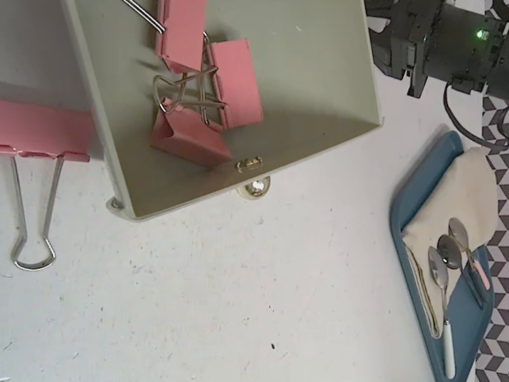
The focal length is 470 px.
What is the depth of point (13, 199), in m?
0.249
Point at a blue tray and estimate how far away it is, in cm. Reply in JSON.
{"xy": [468, 315], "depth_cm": 71.5}
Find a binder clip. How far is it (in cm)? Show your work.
Position in the image: (19, 129)
Edges: (13, 262), (35, 105)
Span in the image = √((35 - 13)² + (262 - 105)²) = 159 px
Actual span ≈ 7.8 cm
Depth = focal length · actual span / span in the image = 470 · 7.8 / 159 = 23.1 cm
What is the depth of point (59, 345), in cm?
26.7
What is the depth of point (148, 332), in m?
0.311
